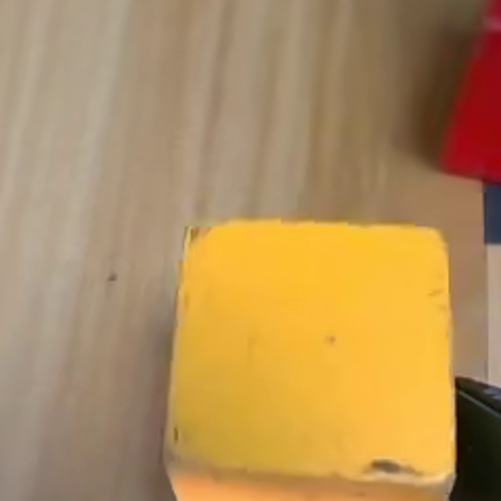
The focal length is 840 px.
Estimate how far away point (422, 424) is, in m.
0.111
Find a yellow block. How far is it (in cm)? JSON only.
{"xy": [315, 372], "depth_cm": 11.6}
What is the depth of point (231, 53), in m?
0.194
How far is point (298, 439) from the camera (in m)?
0.113
